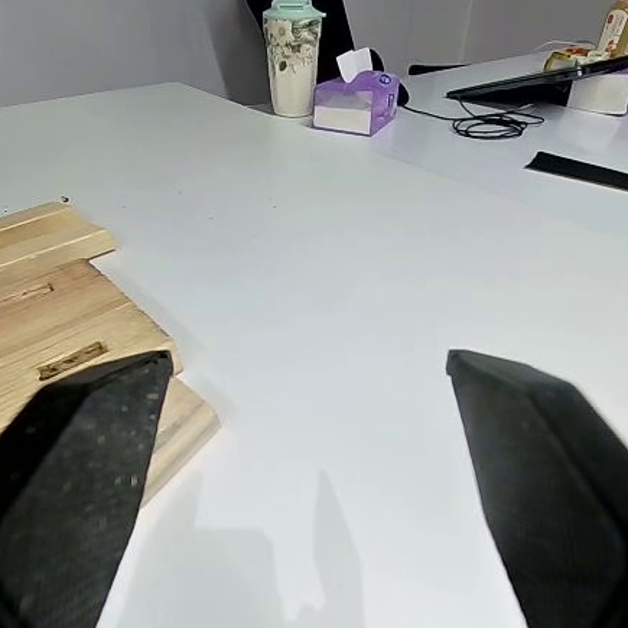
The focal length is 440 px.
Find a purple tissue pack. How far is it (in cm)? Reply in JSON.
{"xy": [360, 106], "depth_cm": 62.9}
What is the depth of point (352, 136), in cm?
65.3
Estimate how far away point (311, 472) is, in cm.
21.8
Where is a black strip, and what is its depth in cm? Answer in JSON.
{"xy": [550, 163], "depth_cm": 55.6}
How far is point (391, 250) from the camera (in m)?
0.391
